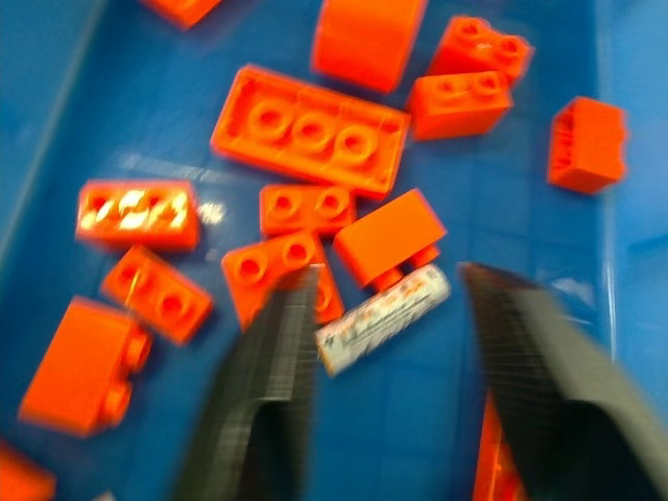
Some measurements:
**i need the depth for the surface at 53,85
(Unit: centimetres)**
Close to 14.8 cm.

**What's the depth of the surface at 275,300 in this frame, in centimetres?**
Depth: 8.3 cm.

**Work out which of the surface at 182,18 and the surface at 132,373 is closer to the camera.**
The surface at 132,373 is closest.

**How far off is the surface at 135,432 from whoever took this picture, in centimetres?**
Depth: 12.6 cm.

